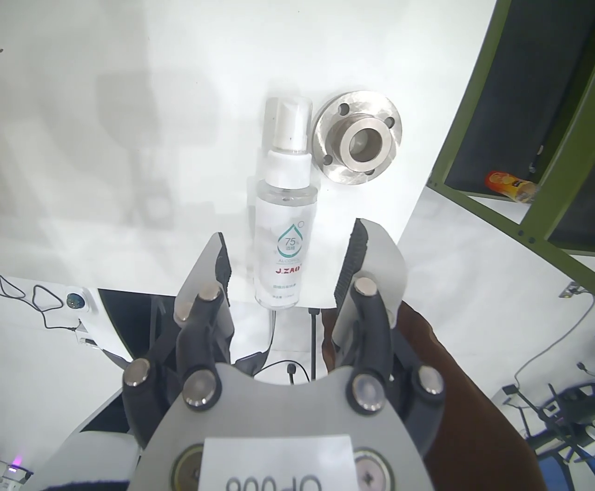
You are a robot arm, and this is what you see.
Prompt: Is the spray bottle less than 2 centimetres wide?
Response: no

Prompt: What should the robot do to move the metal flange at 356,140 to where the spray bottle at 286,196 is? Give the distances along the camera's left/right, up/down and forward/back.
Response: left 4.2 centimetres, down 3.5 centimetres and back 0.3 centimetres

